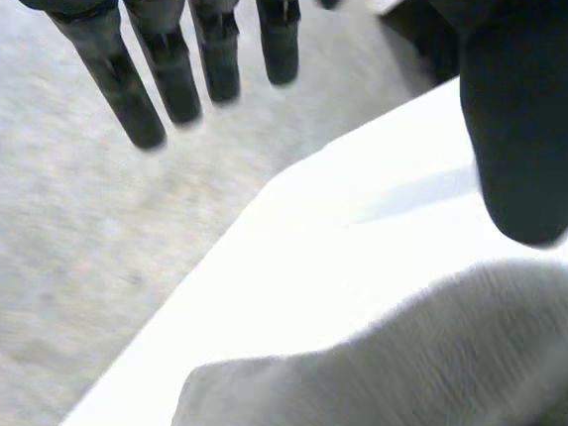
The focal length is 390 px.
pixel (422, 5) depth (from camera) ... 157.0 centimeters
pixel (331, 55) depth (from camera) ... 127.7 centimeters
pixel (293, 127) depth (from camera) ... 106.9 centimeters
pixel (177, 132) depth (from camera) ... 82.6 centimeters
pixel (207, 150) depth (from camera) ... 86.5 centimeters
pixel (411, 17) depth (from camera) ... 160.4 centimeters
